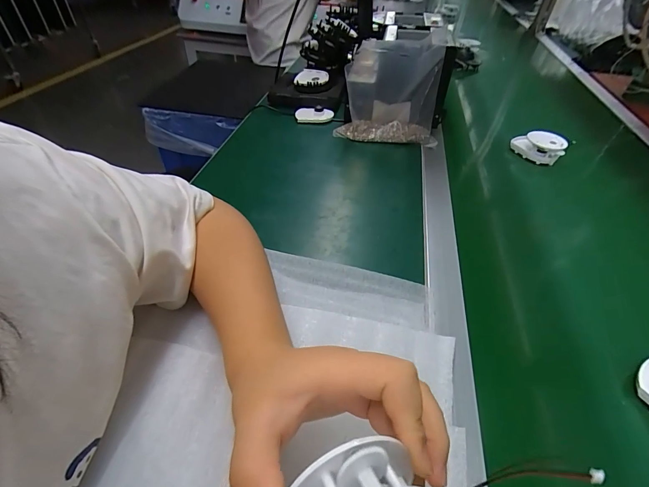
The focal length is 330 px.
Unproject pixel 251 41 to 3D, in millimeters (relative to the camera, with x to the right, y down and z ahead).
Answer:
(-316, -875, 1417)

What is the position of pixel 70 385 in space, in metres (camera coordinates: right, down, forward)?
(-0.156, 0.087, 0.201)

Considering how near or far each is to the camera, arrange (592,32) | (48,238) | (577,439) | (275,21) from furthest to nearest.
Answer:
(275,21) > (592,32) > (577,439) > (48,238)

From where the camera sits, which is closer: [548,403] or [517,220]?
[548,403]

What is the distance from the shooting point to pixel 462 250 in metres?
1.881

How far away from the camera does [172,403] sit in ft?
0.844

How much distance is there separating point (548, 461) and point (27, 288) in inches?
32.03

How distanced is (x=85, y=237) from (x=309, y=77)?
2.150 feet

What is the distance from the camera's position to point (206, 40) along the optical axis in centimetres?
192.3

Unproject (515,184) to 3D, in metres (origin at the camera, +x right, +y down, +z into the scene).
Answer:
(0.879, -0.274, 1.509)

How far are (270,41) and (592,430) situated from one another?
1547 millimetres

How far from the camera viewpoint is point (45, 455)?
190 millimetres

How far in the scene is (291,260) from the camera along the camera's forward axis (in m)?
0.388

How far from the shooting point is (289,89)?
0.730m

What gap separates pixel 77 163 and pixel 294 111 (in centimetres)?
49.6

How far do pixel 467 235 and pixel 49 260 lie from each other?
76.08 inches

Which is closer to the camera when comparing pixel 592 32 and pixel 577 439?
pixel 577 439

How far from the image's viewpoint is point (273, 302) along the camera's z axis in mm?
266

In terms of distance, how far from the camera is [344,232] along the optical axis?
0.431m

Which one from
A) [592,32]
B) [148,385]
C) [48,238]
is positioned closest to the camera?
[48,238]

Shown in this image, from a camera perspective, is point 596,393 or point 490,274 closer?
point 596,393

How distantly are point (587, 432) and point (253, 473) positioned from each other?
0.736 metres

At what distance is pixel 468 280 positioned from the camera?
1858 millimetres
